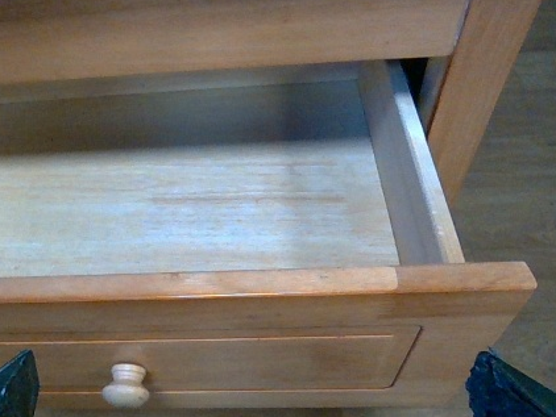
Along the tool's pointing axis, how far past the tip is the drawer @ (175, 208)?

275 millimeters

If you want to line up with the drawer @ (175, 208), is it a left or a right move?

left

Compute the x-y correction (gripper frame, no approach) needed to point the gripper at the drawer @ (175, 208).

left 27 millimeters, down 100 millimeters

